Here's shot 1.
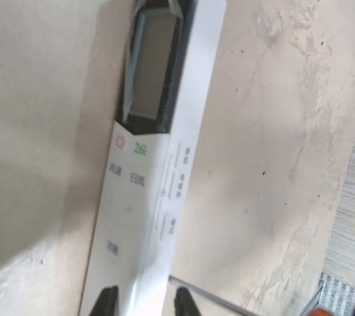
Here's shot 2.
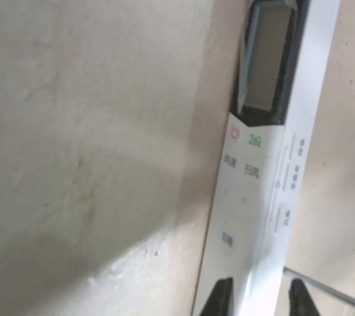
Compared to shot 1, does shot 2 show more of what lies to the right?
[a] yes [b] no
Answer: b
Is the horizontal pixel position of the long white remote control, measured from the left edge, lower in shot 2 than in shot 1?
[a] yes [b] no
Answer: b
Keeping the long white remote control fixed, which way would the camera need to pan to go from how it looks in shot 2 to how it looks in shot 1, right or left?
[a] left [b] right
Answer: b
